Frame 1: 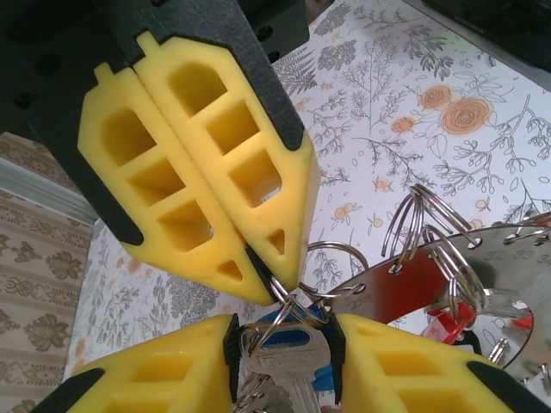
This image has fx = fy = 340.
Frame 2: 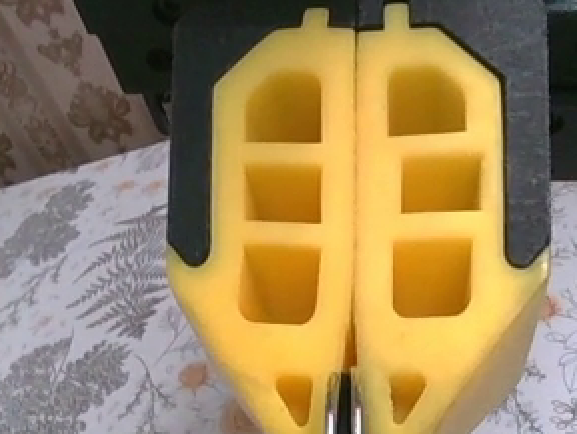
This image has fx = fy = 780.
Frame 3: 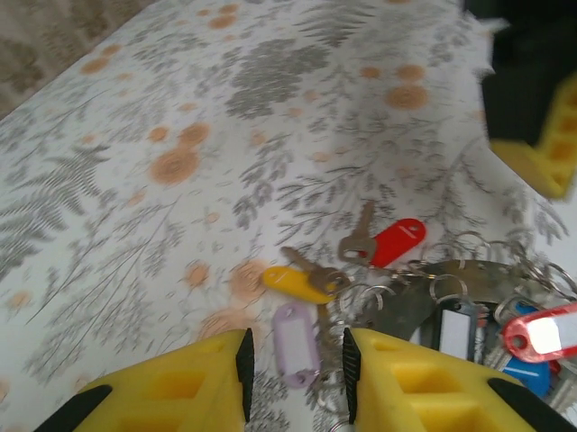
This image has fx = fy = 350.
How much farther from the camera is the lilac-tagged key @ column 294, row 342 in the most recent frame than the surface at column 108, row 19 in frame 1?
5.2in

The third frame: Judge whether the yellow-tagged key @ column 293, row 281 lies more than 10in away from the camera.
no

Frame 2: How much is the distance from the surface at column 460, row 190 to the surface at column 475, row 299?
0.6in

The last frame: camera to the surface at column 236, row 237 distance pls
10.0in

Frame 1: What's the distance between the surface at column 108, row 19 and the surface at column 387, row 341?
3.5in

